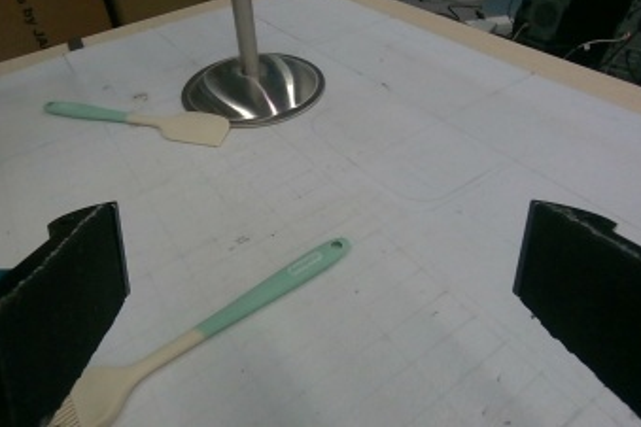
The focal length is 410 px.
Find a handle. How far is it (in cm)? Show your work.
Location: (318, 259)
Edges: (203, 333), (347, 241)
Apparent size = sqrt((347 - 203)**2 + (333 - 241)**2) = 171 px
Real size ~ 10.4 cm
Distance from the camera = focal length * real size / apparent size = 410 * 10.4 / 171 = 24.9 cm
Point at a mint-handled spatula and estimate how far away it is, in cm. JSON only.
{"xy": [199, 129], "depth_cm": 37.6}
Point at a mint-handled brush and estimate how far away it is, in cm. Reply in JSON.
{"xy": [99, 405], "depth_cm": 20.1}
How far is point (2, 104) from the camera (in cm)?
44.8
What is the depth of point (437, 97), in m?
0.386
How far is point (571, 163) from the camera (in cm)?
30.6
